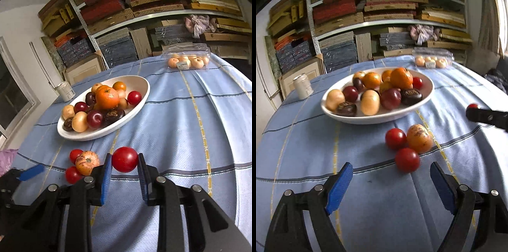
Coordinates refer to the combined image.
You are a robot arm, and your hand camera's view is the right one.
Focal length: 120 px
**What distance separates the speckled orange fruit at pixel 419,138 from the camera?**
About 5.5in.

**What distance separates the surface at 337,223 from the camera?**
About 4.0in.

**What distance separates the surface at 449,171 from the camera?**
About 5.1in.

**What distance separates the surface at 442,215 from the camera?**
About 3.6in.

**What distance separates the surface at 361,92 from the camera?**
About 11.0in.

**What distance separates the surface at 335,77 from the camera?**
About 18.3in.

